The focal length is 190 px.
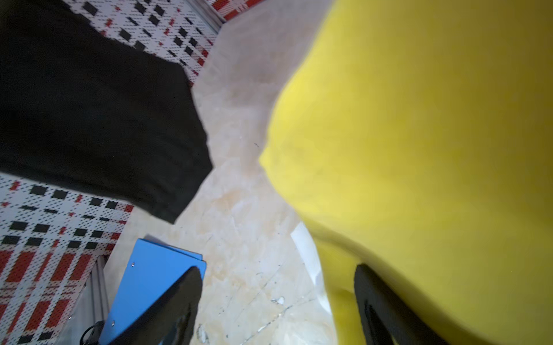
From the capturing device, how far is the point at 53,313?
0.494 metres

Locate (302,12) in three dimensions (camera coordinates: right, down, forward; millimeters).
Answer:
(39, -255, 336)

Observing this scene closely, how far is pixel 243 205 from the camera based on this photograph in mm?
260

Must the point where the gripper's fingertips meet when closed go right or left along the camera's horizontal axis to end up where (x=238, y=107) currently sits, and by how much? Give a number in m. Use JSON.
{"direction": "left", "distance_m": 0.076}

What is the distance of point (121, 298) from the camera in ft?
1.124

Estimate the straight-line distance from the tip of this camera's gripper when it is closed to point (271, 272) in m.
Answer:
0.116

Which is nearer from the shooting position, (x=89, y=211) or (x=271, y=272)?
(x=271, y=272)

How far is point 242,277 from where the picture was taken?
0.722ft

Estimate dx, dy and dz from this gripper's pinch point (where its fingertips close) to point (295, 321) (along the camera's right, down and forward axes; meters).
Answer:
(0.015, 0.075, 0.075)

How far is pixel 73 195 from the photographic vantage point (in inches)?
18.88

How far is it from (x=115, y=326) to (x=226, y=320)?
0.862 ft

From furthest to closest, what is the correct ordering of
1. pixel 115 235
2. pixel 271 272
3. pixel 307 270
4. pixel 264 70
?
pixel 115 235 > pixel 264 70 > pixel 271 272 > pixel 307 270

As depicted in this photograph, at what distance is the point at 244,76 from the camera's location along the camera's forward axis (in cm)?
38.2

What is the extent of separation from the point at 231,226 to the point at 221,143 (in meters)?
0.151

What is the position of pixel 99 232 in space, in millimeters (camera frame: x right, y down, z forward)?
(-496, 164, 530)

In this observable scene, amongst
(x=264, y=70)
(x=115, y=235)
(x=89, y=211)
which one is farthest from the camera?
(x=115, y=235)

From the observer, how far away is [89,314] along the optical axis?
43.7cm

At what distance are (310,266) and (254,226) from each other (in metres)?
0.085

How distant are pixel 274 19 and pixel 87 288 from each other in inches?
30.07

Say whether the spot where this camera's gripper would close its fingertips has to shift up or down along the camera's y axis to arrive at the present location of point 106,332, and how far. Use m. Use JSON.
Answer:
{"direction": "down", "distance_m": 0.217}

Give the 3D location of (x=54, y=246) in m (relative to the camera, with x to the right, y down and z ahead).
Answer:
(-0.552, 0.179, 0.472)

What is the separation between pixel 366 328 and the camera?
82mm

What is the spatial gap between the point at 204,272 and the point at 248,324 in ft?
0.316

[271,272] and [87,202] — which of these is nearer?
[271,272]

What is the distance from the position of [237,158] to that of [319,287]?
7.99 inches

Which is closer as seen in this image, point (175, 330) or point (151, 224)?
point (175, 330)

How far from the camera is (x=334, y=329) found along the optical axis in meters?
0.150
